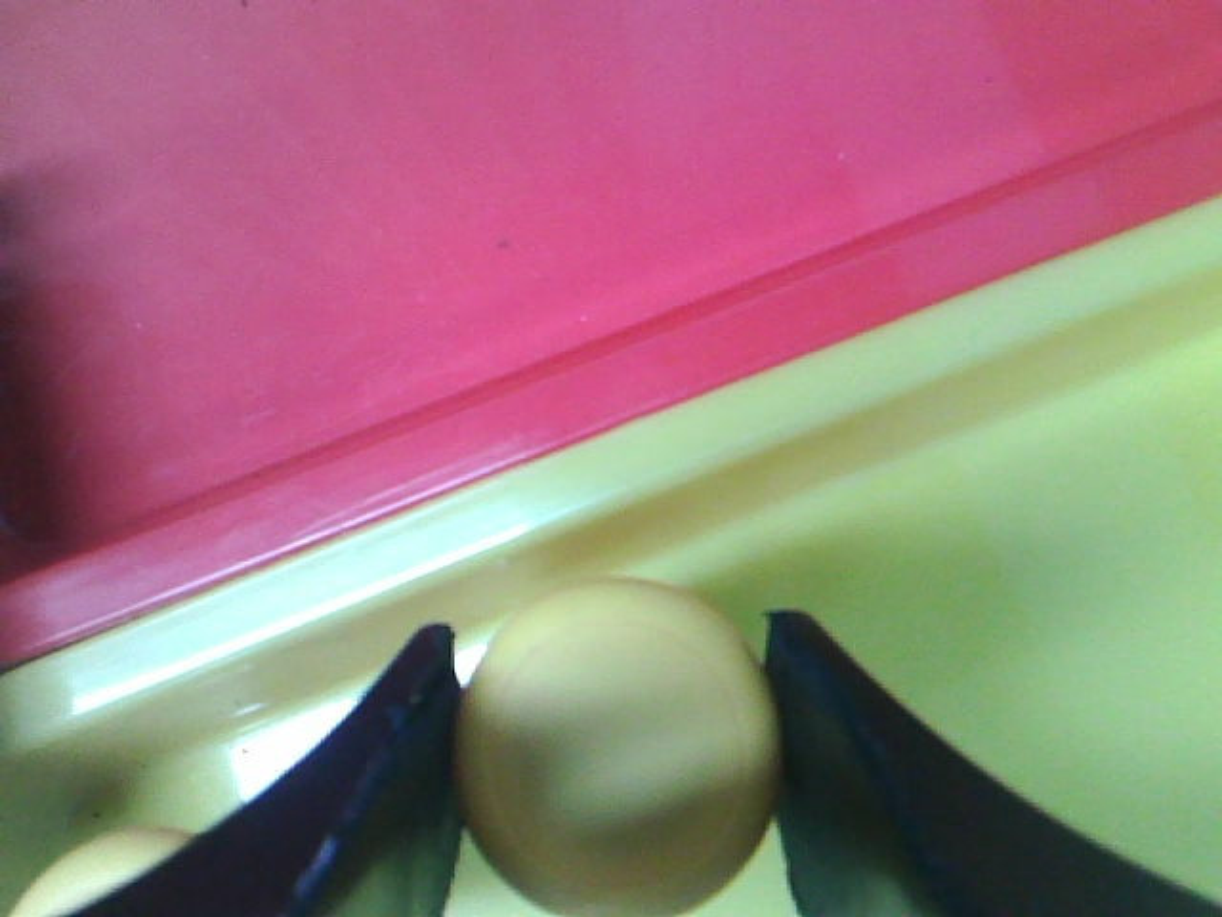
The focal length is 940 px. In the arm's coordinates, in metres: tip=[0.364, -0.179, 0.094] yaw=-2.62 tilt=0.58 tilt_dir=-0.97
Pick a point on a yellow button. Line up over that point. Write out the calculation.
Yellow button: at (617, 746)
Where the gripper would land: (629, 694)
Gap right in the picture: about 0.000 m
Gap up in the picture: about -0.004 m
Picture right, in the arm's axes = (cos(yaw), sin(yaw)) = (cos(-2.62), sin(-2.62)) = (-0.867, -0.498)
Picture up, in the arm's axes = (-sin(yaw), cos(yaw)) = (0.498, -0.867)
Move = gap right * picture right + gap up * picture up = 0.000 * (-0.867, -0.498) + (-0.004) * (0.498, -0.867) = (-0.002, 0.003) m
New position = tip + move = (0.364, -0.179) + (-0.002, 0.003) = (0.362, -0.176) m
Length of the move = sqrt((-0.002)^2 + 0.003^2) = 0.004 m
Lined up before the move (within 0.02 m)? 0.004 < 0.02, so yes
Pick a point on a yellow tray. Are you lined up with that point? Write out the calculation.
Yellow tray: at (995, 516)
Where the gripper would land: (629, 694)
Gap right in the picture: about 0.073 m
Gap up in the picture: about 0.031 m
Picture right, in the arm's axes = (cos(yaw), sin(yaw)) = (cos(-2.62), sin(-2.62)) = (-0.867, -0.498)
Picture up, in the arm's axes = (-sin(yaw), cos(yaw)) = (0.498, -0.867)
Move = gap right * picture right + gap up * picture up = 0.073 * (-0.867, -0.498) + 0.031 * (0.498, -0.867) = (-0.048, -0.063) m
New position = tip + move = (0.364, -0.179) + (-0.048, -0.063) = (0.316, -0.242) m
Length of the move = sqrt((-0.048)^2 + (-0.063)^2) = 0.079 m
Lined up (within 0.02 m)? 0.079 >= 0.02, so no
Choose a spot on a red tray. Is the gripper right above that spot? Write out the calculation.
Red tray: at (476, 232)
Where the gripper would land: (629, 694)
Gap right in the picture: about -0.035 m
Gap up in the picture: about 0.097 m
Picture right, in the arm's axes = (cos(yaw), sin(yaw)) = (cos(-2.62), sin(-2.62)) = (-0.867, -0.498)
Picture up, in the arm's axes = (-sin(yaw), cos(yaw)) = (0.498, -0.867)
Move = gap right * picture right + gap up * picture up = -0.035 * (-0.867, -0.498) + 0.097 * (0.498, -0.867) = (0.079, -0.067) m
New position = tip + move = (0.364, -0.179) + (0.079, -0.067) = (0.443, -0.246) m
Length of the move = sqrt(0.079^2 + (-0.067)^2) = 0.104 m
Lined up (within 0.02 m)? 0.104 >= 0.02, so no
